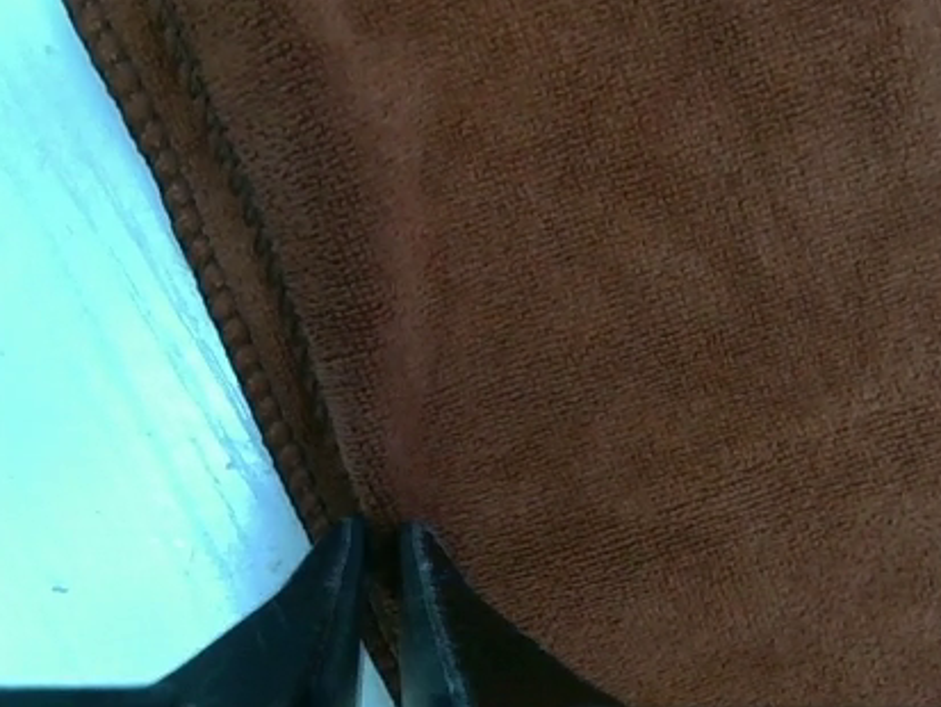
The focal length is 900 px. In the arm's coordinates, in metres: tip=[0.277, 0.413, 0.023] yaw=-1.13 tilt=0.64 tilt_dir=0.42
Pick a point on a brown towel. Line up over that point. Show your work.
Brown towel: pixel (634, 220)
Spot straight below the gripper: (378, 540)
Error right in the picture ≈ 0.039 m
Error up in the picture ≈ 0.052 m
Picture right, in the arm's axes = (cos(yaw), sin(yaw)) = (cos(-1.13), sin(-1.13)) = (0.427, -0.904)
Picture up, in the arm's axes = (-sin(yaw), cos(yaw)) = (0.904, 0.427)
Move = error right * picture right + error up * picture up = 0.039 * (0.427, -0.904) + 0.052 * (0.904, 0.427) = (0.064, -0.013) m
New position = tip + move = (0.277, 0.413) + (0.064, -0.013) = (0.341, 0.400) m
Distance to move = sqrt(0.064^2 + (-0.013)^2) = 0.065 m
Already lined up (within 0.02 m)? 0.065 >= 0.02, so no
